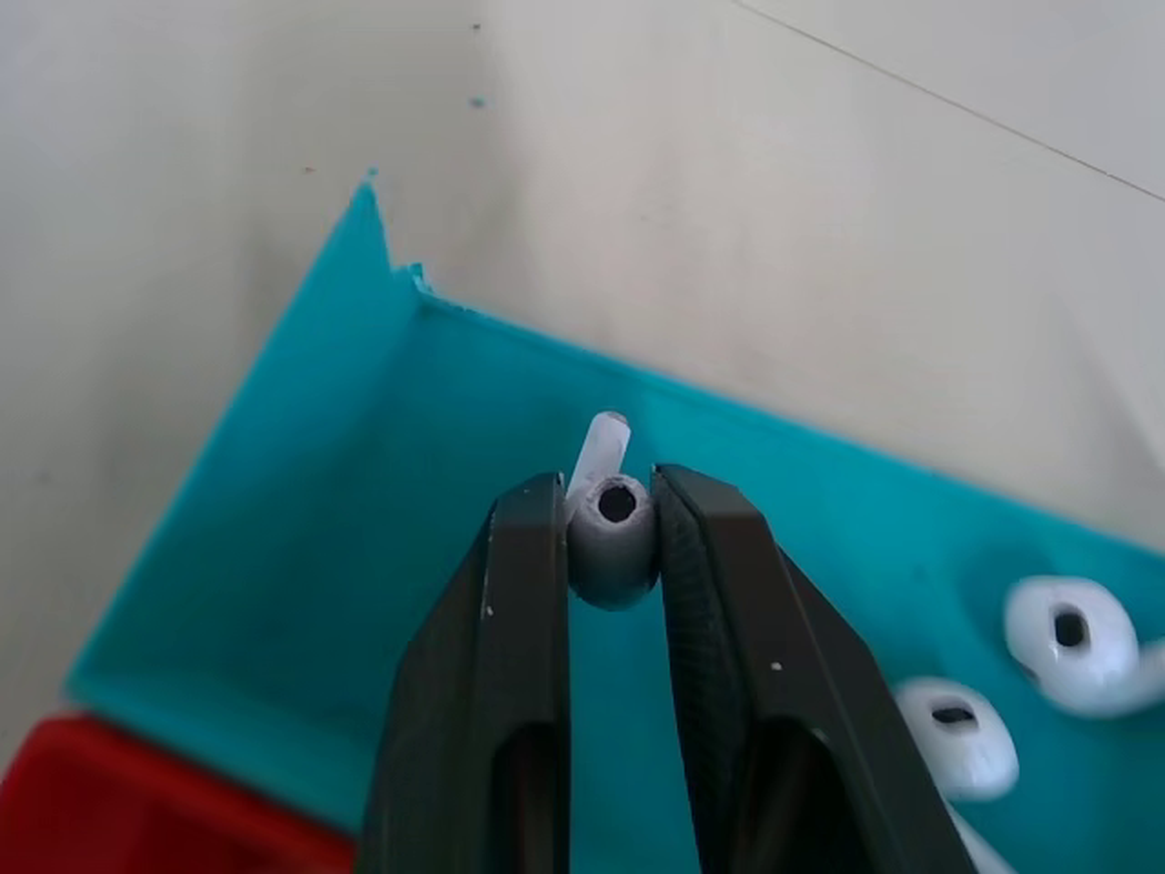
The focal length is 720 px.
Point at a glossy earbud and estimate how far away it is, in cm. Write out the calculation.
Location: (1069, 632)
Endpoints: (1084, 579), (1084, 716)
Size in the image = 716 - 579 = 137 px
Physical size: about 2.3 cm
Distance from the camera = focal length * physical size / size in the image = 720 * 2.3 / 137 = 12.1 cm
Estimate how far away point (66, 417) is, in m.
0.12
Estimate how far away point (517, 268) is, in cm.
15.0
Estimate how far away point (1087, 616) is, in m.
0.12
